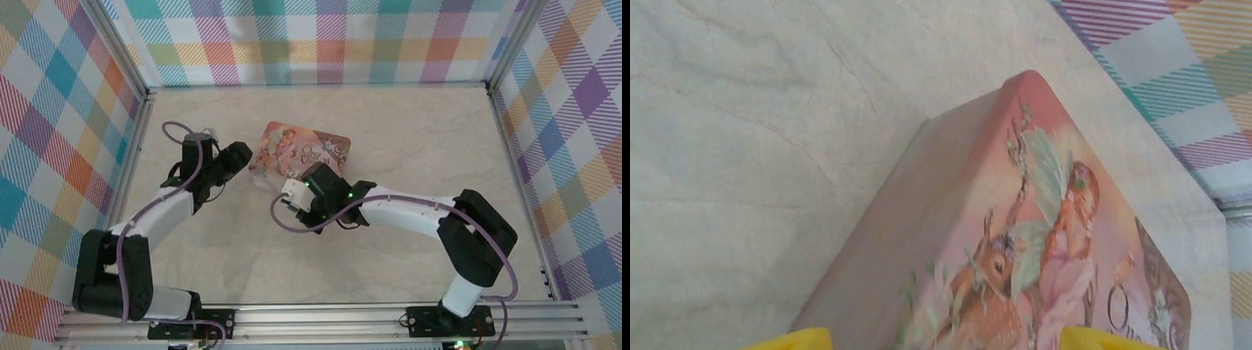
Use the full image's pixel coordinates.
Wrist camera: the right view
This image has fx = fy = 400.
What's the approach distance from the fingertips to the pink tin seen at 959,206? 74 millimetres ahead.
